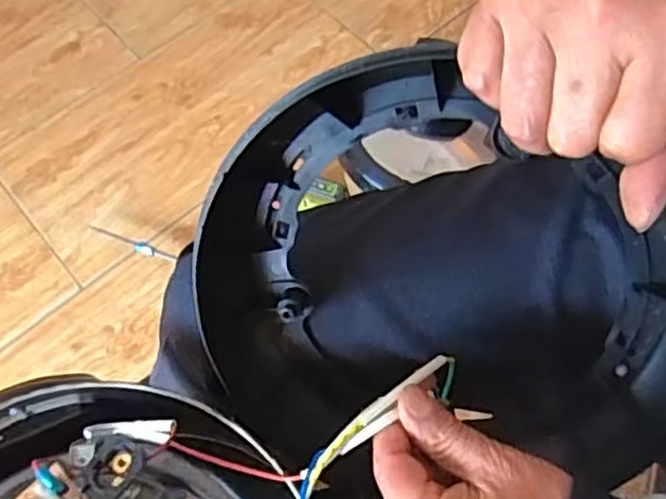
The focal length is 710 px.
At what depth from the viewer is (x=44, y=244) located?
3.533ft

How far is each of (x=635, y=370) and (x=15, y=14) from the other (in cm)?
125.1

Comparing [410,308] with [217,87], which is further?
[217,87]

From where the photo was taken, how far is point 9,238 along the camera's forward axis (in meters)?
1.090

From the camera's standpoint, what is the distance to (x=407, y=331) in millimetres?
440

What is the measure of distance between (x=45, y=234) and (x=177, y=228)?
7.95 inches

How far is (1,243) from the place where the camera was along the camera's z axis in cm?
108.8

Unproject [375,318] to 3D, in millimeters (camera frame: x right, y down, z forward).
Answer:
(27, 42, 436)

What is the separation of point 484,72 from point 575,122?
1.65 inches

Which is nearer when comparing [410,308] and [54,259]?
[410,308]

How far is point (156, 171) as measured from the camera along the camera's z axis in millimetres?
1131

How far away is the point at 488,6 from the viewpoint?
0.281m

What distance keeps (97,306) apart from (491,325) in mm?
730

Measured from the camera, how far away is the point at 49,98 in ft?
3.953

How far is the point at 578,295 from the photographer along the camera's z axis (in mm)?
434

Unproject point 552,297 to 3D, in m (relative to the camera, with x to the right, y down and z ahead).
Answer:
(0.137, 0.030, 0.435)

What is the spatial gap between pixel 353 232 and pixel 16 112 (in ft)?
3.079

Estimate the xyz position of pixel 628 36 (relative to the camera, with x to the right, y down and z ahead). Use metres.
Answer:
(0.107, -0.077, 0.250)

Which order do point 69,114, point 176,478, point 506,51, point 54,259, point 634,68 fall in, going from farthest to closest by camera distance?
point 69,114 > point 54,259 > point 176,478 > point 506,51 > point 634,68

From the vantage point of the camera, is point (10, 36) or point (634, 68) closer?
point (634, 68)

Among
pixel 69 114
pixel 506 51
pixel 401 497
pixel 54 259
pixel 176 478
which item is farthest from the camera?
pixel 69 114

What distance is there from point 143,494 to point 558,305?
266mm

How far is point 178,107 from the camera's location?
118.5cm
